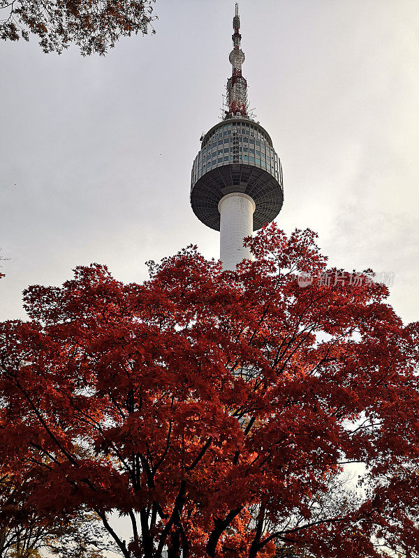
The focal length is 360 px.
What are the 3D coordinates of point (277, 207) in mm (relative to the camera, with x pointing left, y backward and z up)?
(-12909, -69062, 13571)

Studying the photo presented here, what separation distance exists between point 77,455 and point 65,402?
10.5 meters

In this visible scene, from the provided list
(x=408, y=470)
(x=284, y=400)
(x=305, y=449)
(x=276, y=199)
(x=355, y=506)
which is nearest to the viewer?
(x=305, y=449)

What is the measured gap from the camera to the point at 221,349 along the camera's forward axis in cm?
992

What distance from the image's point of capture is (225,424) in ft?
23.0

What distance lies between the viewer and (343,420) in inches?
418

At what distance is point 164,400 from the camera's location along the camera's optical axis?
9383mm

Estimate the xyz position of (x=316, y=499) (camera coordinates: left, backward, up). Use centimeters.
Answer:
(-507, -1722, -1045)

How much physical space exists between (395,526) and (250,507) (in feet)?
31.9

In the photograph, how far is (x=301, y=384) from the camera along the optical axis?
8781 millimetres

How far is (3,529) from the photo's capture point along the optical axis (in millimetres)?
14312

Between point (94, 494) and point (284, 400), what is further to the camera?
point (284, 400)

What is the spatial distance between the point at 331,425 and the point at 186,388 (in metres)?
3.05

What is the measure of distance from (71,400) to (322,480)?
7669 mm

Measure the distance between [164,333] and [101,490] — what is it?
3.60 metres

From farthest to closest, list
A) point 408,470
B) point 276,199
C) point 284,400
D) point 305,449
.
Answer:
point 276,199, point 408,470, point 284,400, point 305,449

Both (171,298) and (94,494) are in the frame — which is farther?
(171,298)

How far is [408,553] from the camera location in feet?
31.8

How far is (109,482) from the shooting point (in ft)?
26.4

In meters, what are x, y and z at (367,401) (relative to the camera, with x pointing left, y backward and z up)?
(-3.88, -8.95, -3.01)

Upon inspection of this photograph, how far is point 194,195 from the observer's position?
6762 cm

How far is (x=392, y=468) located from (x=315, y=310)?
15.3 ft

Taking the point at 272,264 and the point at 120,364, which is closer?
the point at 120,364
